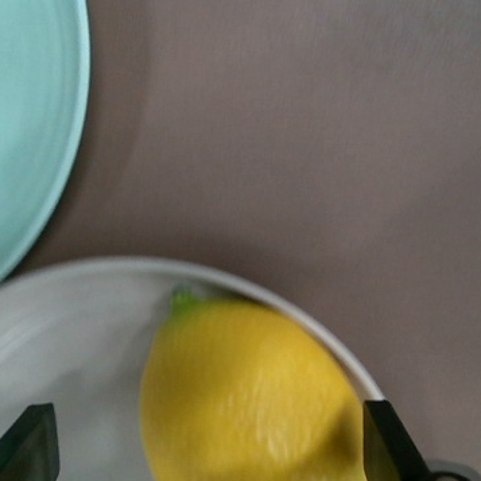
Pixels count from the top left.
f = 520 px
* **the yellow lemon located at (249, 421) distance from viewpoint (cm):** 14.0
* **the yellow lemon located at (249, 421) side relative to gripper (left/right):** right
